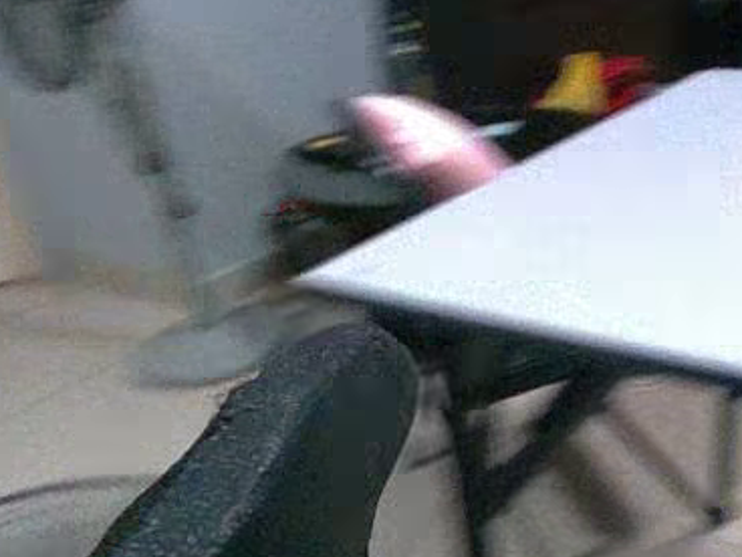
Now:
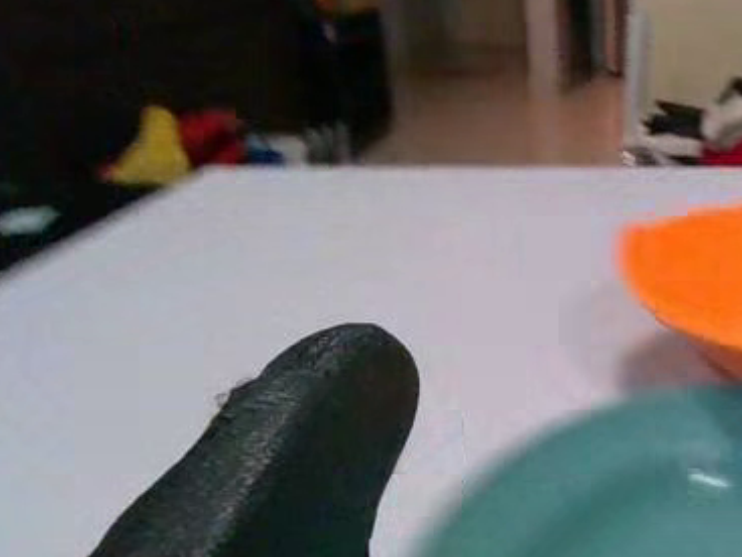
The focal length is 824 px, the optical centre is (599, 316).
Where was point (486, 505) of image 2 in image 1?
out of view
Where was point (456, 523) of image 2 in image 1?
out of view
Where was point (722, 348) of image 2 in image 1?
out of view
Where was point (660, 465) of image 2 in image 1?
out of view
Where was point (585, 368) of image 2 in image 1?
out of view
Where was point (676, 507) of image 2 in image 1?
out of view
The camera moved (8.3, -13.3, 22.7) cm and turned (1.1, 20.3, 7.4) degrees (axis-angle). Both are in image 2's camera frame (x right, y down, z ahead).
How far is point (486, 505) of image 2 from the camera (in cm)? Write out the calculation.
In image 1: out of view, so can't triangulate
Estimated depth ≈ 27.2 cm
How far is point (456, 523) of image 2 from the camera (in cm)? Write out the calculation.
In image 1: out of view, so can't triangulate
Estimated depth ≈ 26.2 cm
